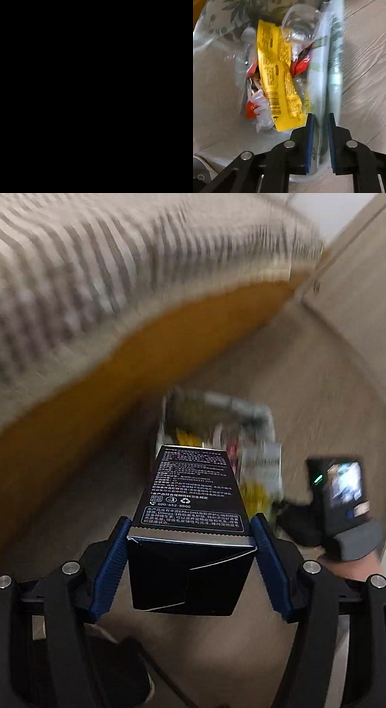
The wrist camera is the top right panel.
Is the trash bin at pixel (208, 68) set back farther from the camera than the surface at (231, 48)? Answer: no
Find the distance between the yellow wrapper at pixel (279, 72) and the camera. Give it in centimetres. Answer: Maybe 25.1 centimetres.
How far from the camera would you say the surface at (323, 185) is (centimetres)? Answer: The camera is 34.2 centimetres from the surface at (323, 185).
